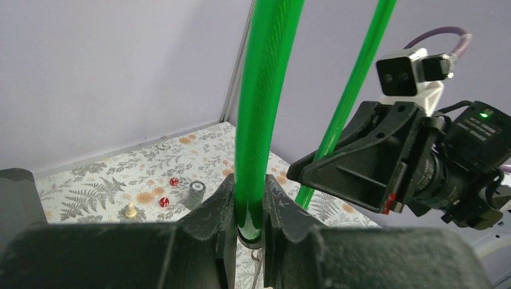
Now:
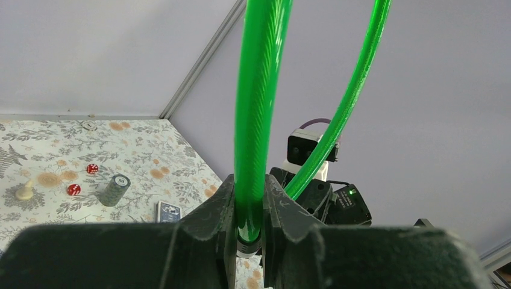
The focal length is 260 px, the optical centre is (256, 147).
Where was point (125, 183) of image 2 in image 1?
[201, 187]
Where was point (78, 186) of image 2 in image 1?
[166, 199]
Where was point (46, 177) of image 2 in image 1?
[142, 196]
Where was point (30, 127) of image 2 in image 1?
[122, 160]
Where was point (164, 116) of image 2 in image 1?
[224, 119]
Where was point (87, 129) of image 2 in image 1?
[163, 149]
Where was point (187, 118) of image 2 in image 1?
hidden
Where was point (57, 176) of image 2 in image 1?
[150, 194]
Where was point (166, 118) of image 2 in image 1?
[225, 120]
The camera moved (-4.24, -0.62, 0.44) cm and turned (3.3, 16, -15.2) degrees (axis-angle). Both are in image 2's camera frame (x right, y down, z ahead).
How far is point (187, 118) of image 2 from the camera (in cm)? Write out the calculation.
Same point in image 1: hidden, so can't triangulate
Depth ≈ 101.7 cm
